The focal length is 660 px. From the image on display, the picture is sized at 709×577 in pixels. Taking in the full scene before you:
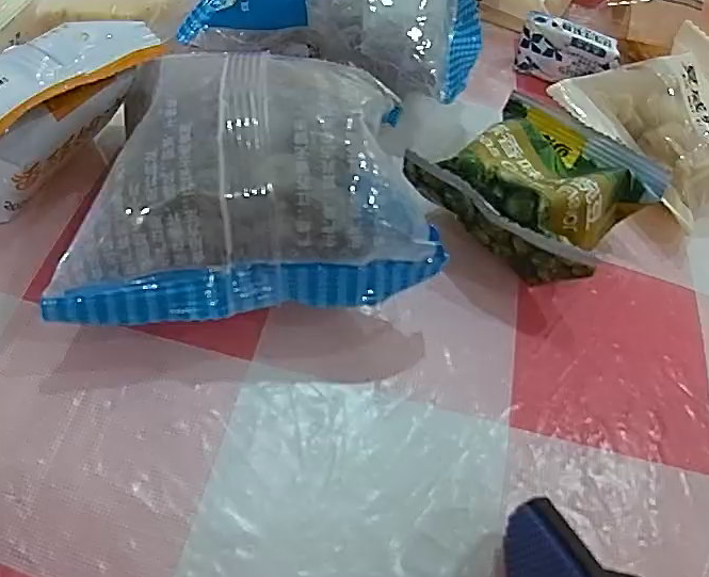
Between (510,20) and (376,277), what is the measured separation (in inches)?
6.42

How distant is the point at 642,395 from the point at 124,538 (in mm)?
118

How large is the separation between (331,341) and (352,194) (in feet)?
0.111

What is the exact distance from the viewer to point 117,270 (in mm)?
119

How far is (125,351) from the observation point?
132 millimetres

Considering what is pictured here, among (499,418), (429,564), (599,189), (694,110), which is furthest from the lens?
(694,110)

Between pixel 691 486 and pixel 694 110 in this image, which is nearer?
pixel 691 486

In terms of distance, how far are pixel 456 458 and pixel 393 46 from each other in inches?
4.47

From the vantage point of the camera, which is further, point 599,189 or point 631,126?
point 631,126

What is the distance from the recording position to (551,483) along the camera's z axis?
127 mm

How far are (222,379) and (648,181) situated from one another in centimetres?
12.1

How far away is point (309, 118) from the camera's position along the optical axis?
0.127 m

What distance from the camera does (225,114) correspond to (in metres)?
0.125

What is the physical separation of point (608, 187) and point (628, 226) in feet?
0.096

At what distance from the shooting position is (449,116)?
0.659 ft

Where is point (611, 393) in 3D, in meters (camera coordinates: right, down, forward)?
(0.060, 0.023, 0.144)

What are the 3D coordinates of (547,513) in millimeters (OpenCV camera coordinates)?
(34, 38, 106)

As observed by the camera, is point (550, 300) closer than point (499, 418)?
No

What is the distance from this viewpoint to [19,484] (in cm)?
11.0

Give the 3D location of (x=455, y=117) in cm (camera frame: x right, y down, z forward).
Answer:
(3.3, -5.3, 20.0)

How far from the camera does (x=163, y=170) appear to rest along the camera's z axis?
12.0 cm

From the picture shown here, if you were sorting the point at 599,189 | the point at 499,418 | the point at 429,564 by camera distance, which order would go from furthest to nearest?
the point at 599,189, the point at 499,418, the point at 429,564

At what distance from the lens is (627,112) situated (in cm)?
19.5
